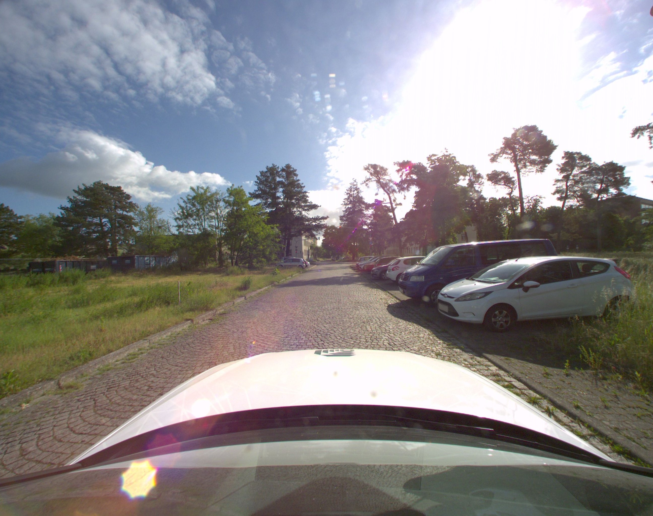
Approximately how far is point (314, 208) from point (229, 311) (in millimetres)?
46613

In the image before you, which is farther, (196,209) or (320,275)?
(196,209)

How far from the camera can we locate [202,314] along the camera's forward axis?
688cm

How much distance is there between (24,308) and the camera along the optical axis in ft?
23.3

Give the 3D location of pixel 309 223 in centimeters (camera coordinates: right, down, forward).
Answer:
(-460, -683, 5124)

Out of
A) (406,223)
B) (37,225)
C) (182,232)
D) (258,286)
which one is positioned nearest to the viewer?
(258,286)

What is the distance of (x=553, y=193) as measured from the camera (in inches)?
2075

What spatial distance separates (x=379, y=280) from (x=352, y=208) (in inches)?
2359

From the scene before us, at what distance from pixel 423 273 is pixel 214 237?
1079 inches

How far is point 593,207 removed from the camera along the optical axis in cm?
4849

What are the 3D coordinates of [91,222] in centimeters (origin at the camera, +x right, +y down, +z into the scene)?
(-4788, -673, 4887)

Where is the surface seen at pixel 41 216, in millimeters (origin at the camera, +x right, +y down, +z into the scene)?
(-64931, -8881, 54786)

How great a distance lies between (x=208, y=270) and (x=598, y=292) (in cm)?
2682

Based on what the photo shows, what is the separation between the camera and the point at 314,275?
20.8 metres

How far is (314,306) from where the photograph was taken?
7.57 metres

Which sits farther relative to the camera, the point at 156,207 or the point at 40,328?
the point at 156,207

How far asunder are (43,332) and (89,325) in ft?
2.14

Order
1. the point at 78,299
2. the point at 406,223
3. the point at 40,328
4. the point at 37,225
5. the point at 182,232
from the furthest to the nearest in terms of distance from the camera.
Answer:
the point at 37,225
the point at 406,223
the point at 182,232
the point at 78,299
the point at 40,328

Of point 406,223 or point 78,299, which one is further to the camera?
point 406,223

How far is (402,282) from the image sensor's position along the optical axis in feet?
26.8

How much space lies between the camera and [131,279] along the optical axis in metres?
18.0

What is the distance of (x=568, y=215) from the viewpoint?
50.9 meters

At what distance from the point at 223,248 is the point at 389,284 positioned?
86.4 ft
